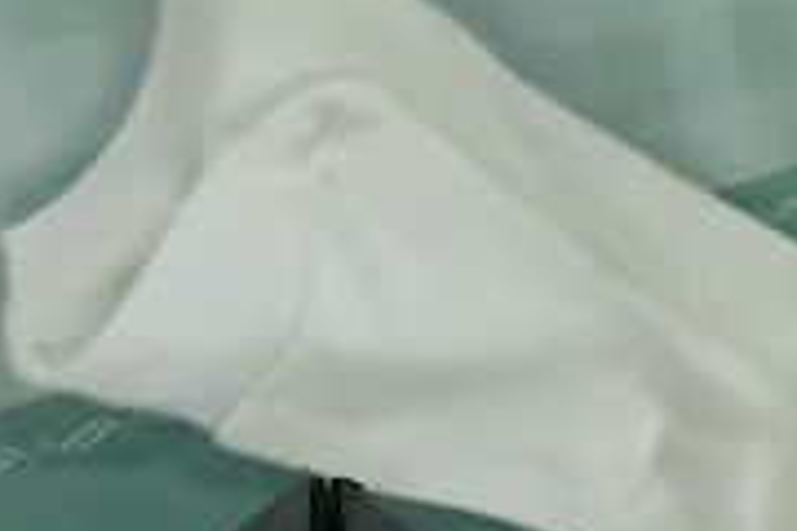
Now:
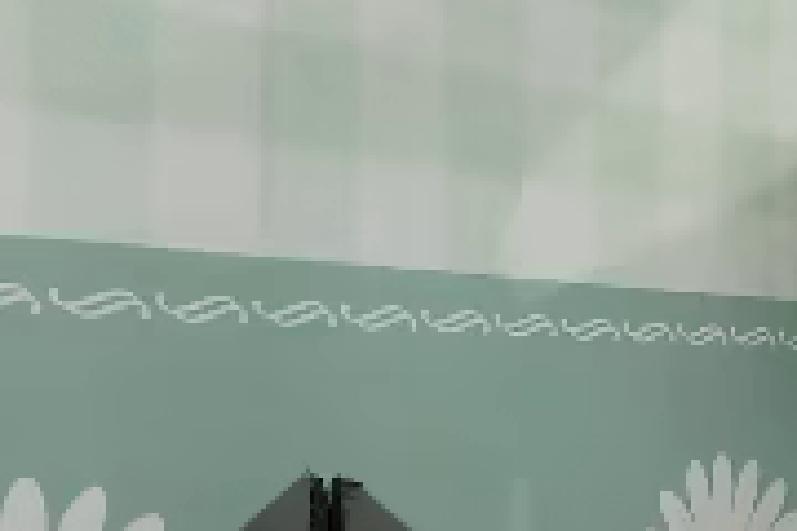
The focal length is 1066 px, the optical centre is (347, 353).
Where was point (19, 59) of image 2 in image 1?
out of view
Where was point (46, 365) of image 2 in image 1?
out of view
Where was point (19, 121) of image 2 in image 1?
out of view
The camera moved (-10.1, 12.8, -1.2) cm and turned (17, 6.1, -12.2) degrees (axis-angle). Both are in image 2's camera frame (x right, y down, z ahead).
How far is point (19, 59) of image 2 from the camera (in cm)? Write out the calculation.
Same point in image 1: out of view, so can't triangulate
Estimated depth: about 32.3 cm
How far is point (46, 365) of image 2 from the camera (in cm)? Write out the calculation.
Same point in image 1: out of view, so can't triangulate
Estimated depth: about 32.3 cm
